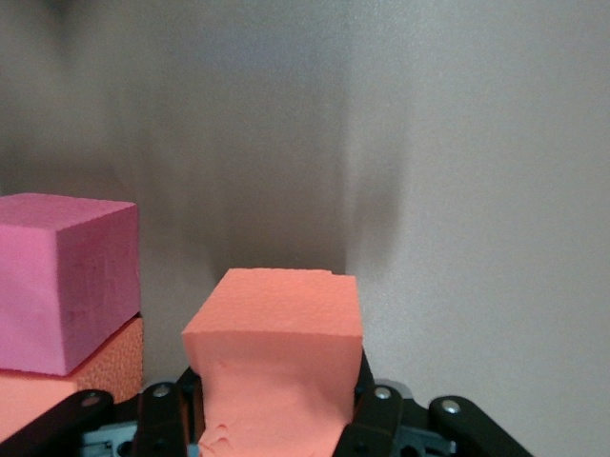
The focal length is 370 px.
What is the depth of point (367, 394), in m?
0.12
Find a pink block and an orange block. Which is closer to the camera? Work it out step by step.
Pink block: at (69, 249), depth ≈ 13.8 cm
Orange block: at (274, 338), depth ≈ 11.1 cm
Compare the depths: 11.1 < 13.8
Closer: orange block
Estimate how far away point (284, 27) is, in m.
0.17
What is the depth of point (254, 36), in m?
0.17
